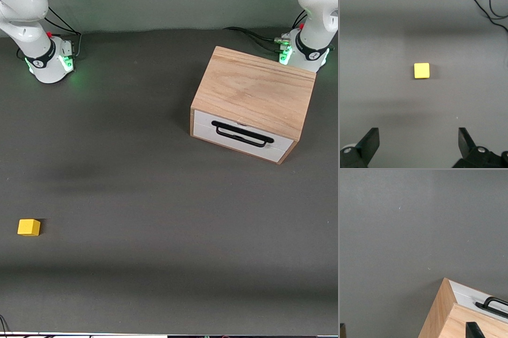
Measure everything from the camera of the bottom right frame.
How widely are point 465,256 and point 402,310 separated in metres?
0.269

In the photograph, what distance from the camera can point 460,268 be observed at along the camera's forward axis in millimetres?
644

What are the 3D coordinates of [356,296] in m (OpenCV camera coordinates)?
(-0.220, 0.138, 0.658)

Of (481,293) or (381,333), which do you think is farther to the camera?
(381,333)

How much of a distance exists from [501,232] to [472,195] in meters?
0.144

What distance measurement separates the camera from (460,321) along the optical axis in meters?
0.447

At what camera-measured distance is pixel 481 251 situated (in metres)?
0.636

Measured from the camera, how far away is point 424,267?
0.643 m

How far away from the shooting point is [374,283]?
0.651m

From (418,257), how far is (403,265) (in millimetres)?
53

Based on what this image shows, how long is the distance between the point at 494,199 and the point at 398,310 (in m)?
0.455

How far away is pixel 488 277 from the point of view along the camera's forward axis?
0.649m

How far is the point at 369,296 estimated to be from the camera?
2.159 feet

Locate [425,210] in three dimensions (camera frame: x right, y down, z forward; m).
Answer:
(0.004, -0.129, 0.615)

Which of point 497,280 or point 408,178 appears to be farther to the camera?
point 497,280

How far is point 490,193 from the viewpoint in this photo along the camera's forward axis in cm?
60.7

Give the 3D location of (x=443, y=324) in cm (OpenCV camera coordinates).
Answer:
(4.2, 15.7, 45.5)

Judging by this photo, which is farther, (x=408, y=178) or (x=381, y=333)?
(x=381, y=333)

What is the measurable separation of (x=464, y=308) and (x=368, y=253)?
1.134ft

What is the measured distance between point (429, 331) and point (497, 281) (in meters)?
0.268

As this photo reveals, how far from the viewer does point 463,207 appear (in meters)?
0.614
